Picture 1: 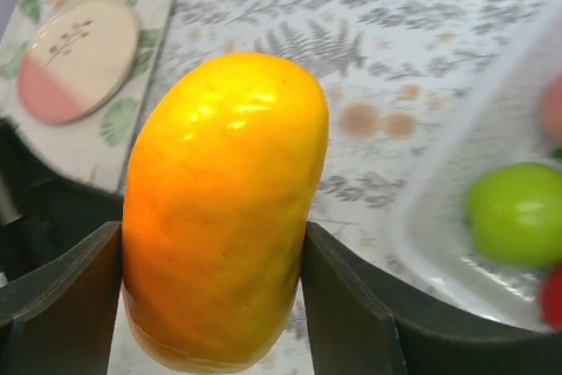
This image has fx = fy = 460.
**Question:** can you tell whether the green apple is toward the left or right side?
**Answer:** right

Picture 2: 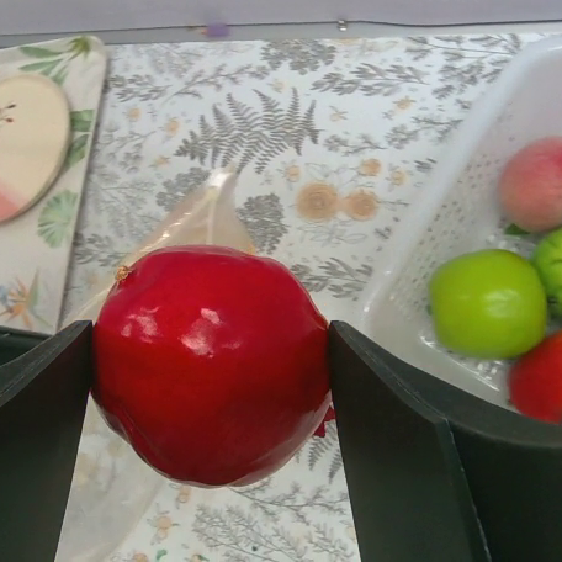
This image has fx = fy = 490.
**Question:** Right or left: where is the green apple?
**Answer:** right

